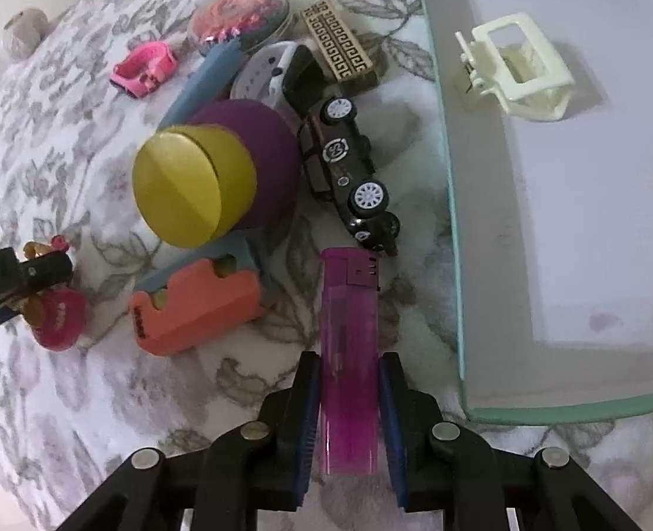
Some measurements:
depth separation pixel (174, 279) to pixel (80, 248) = 5 centimetres
pixel (379, 412) depth (from camera) = 11 centimetres
closer one (pixel (328, 257), pixel (311, 9)) = pixel (328, 257)
point-to-point distance pixel (328, 257)–pixel (311, 9) = 17 centimetres
